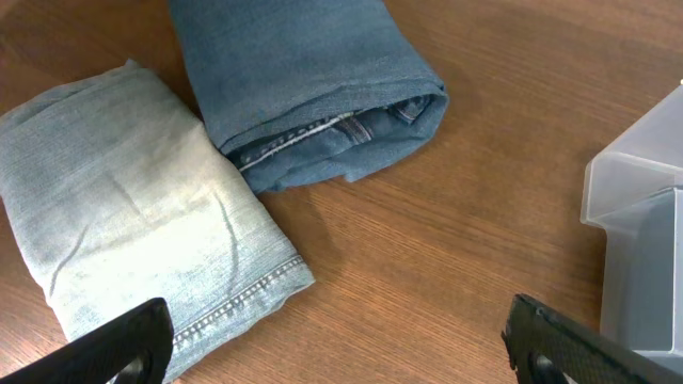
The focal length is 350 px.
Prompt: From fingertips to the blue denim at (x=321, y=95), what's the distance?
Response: About 20.0 cm

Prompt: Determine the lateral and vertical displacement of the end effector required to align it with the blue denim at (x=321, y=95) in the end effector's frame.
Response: 1.5 cm to the left and 2.3 cm up

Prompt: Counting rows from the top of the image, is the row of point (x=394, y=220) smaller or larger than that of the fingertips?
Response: Smaller

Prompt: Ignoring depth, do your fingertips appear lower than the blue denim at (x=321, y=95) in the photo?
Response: Yes

